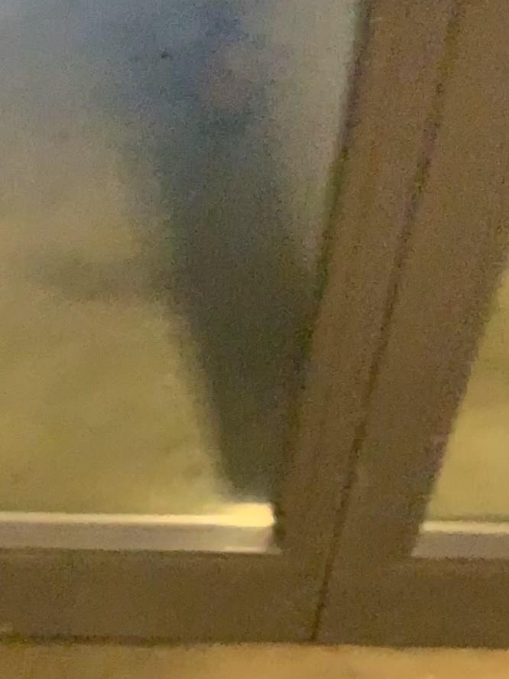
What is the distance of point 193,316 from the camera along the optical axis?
196 centimetres

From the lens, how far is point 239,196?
2.18m

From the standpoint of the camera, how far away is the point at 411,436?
1.27 metres

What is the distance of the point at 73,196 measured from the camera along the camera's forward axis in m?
2.15

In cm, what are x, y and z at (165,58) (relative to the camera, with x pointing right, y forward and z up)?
(-18, 246, 54)

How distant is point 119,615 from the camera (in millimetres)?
1478

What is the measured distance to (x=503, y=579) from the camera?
4.80ft

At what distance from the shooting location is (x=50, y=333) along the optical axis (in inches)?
75.0

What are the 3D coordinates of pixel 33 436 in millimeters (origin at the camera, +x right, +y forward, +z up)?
(-316, 1746, -138)

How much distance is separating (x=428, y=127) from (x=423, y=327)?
0.72 ft

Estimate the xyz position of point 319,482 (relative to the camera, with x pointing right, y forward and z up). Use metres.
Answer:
(0.07, 1.31, -0.15)

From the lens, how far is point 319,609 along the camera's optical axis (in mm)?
1480

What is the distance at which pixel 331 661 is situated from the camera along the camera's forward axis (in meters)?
1.52
